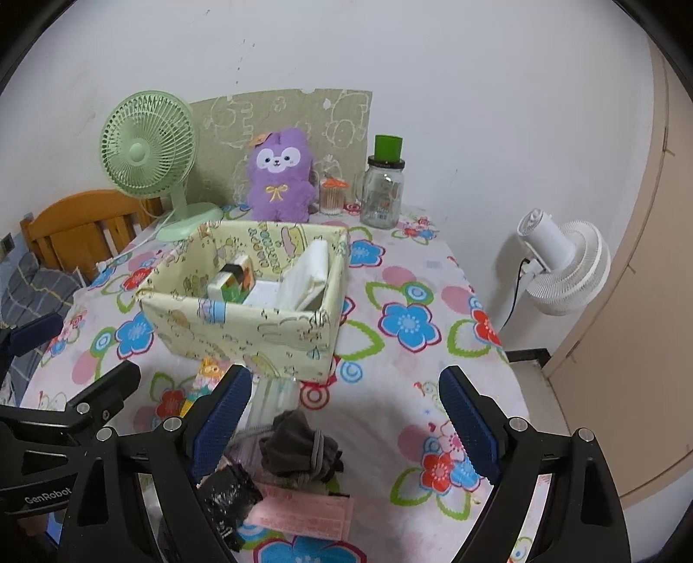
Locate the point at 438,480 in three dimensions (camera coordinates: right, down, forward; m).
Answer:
(0.082, 0.159, 0.181)

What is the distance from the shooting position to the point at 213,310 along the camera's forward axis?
0.196 m

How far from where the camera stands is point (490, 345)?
300 millimetres

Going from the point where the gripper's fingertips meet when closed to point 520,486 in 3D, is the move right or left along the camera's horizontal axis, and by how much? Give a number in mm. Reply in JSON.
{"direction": "right", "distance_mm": 43}

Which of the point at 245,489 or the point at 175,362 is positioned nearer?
the point at 245,489

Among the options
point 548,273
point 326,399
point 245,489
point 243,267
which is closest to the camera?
point 245,489

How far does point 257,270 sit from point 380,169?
28.9cm

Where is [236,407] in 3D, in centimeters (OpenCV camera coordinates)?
(-4.3, 4.4, 9.3)

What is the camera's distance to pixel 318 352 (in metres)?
0.218

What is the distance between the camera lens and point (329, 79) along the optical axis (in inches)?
16.83

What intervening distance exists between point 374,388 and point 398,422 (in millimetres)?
43

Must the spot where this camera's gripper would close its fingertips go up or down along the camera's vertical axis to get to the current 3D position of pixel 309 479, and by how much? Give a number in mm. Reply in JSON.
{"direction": "down", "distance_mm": 99}

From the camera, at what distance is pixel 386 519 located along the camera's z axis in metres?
0.156

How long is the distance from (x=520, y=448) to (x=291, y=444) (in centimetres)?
15.4

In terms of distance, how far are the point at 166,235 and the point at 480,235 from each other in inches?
31.21

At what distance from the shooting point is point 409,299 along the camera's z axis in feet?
1.181

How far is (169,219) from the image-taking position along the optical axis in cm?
48.6

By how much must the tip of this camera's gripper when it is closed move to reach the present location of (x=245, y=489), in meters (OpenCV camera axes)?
(-0.070, 0.098, 0.012)

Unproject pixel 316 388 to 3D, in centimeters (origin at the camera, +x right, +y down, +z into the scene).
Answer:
(-2.7, 9.0, 25.2)

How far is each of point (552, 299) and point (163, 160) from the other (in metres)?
0.856

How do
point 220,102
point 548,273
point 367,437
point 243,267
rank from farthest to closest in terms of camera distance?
point 548,273 > point 220,102 > point 243,267 > point 367,437

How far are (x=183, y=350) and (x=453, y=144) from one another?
65.8 cm

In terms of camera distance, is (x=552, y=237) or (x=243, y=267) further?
(x=552, y=237)

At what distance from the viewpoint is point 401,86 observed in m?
0.437

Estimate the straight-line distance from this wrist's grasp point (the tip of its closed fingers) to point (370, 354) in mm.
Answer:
162

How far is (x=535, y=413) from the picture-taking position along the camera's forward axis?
910mm

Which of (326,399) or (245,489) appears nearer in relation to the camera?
(245,489)
